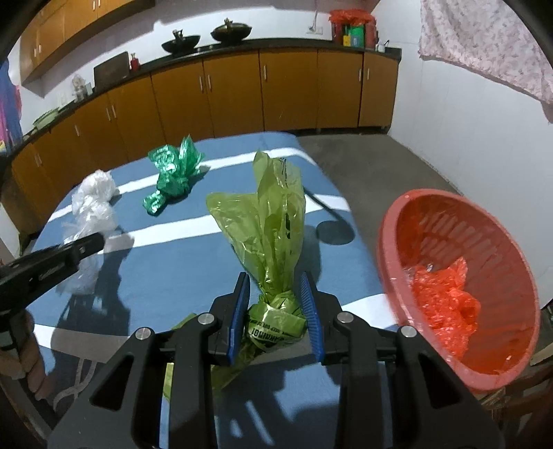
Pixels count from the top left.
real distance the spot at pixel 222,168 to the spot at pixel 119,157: 161.2 centimetres.
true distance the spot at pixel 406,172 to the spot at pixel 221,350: 148.1 centimetres.
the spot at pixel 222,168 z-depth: 29.7 centimetres.
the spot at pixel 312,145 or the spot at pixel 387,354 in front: The spot at pixel 387,354.
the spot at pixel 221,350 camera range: 6.2 centimetres.
